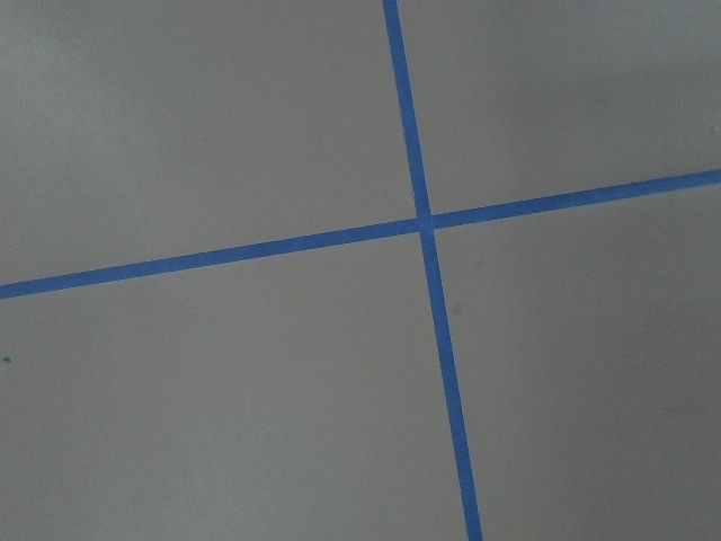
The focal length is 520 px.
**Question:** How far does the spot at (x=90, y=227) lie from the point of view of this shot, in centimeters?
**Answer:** Somewhere near 38.1 centimeters.

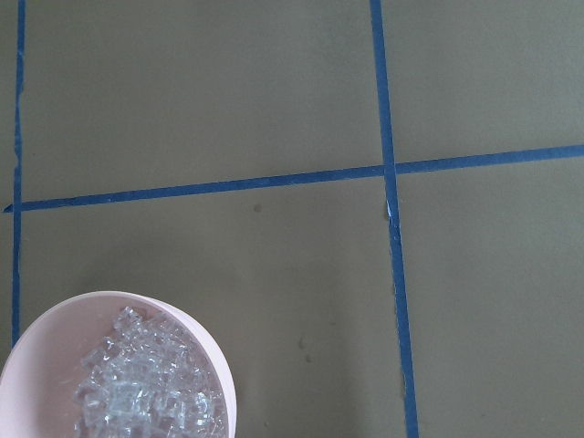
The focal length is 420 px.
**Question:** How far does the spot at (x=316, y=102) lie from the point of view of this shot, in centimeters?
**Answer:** Somewhere near 41.6 centimeters.

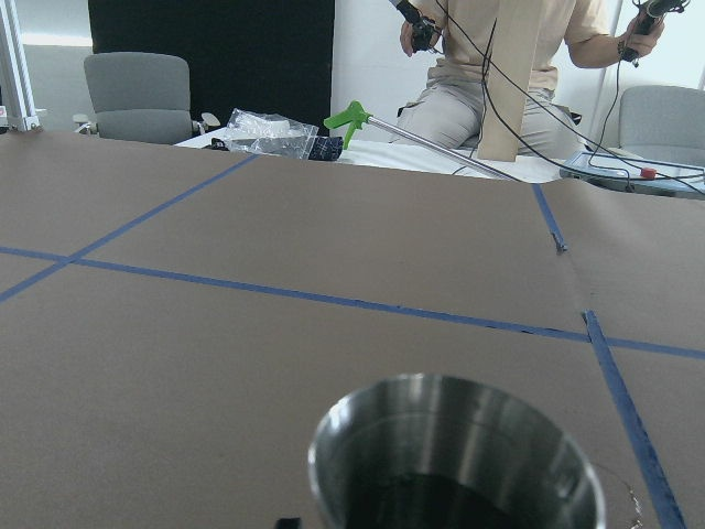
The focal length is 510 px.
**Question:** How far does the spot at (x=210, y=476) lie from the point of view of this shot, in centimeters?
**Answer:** Somewhere near 22.6 centimeters.

